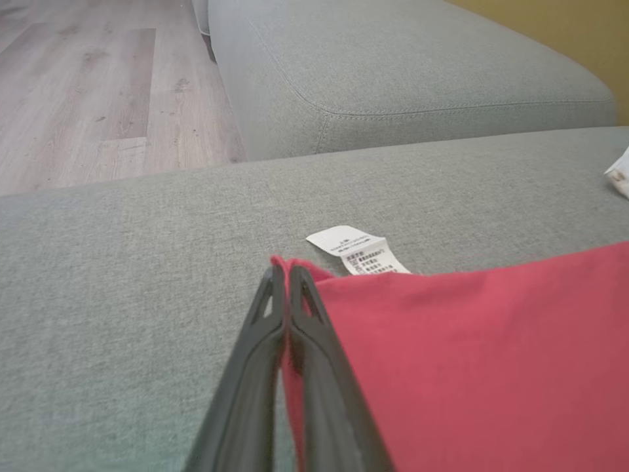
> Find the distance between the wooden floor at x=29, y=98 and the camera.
103.1 centimeters.
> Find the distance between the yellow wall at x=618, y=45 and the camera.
56.8 centimeters.
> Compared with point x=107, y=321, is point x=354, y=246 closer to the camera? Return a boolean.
False
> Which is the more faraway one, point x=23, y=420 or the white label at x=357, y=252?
The white label at x=357, y=252.
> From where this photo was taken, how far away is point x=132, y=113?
100.4 centimeters.
